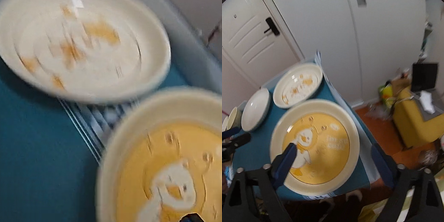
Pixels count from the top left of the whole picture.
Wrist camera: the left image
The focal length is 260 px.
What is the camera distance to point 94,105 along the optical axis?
10.91 inches

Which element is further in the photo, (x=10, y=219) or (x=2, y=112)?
(x=2, y=112)

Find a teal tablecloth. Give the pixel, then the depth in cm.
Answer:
[17, 202], 20.3 cm

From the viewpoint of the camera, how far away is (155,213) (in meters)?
0.228

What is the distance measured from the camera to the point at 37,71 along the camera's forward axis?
10.25 inches

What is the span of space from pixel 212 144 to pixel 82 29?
196mm

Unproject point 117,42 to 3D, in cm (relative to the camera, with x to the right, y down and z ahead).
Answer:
(0.9, -8.1, 30.5)

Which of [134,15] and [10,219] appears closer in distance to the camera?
[10,219]

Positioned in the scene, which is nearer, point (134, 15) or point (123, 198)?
point (123, 198)

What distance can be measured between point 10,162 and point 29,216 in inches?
2.05

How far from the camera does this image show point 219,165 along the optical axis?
271mm

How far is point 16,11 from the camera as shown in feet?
0.876

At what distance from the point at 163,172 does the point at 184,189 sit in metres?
0.029

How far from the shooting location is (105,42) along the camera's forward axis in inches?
11.82

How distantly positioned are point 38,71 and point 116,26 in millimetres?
116

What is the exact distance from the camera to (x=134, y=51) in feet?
1.002

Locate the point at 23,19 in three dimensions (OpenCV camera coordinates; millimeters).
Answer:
(-94, -106, 271)

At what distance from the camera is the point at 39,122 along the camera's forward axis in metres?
0.249
